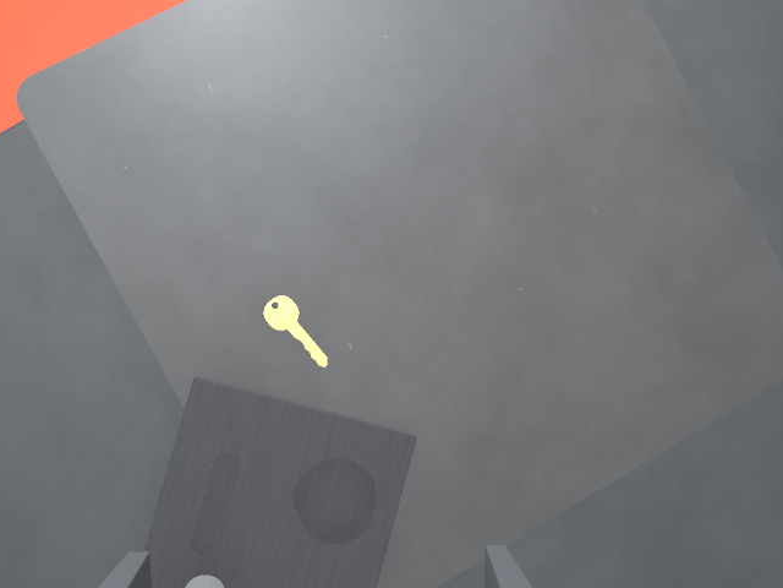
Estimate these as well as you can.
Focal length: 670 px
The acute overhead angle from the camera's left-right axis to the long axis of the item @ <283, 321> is 50°.
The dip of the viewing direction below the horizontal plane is 82°.
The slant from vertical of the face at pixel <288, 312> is 90°.
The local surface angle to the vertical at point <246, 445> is 90°.
